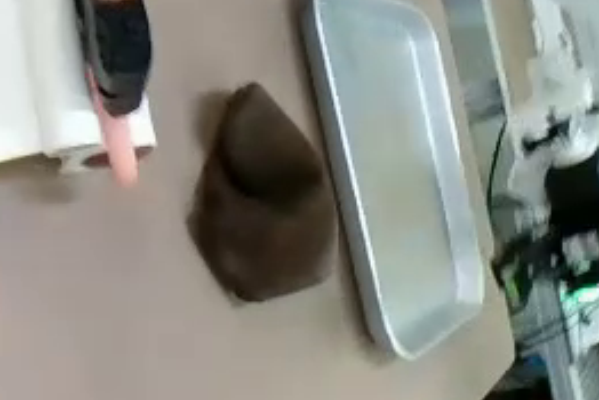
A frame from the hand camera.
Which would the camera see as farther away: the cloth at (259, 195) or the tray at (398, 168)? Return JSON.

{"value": "tray"}

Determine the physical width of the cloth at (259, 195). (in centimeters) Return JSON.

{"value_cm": 9.7}

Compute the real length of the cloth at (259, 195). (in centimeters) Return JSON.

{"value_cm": 14.6}

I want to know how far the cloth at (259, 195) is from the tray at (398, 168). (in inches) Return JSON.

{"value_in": 12.3}

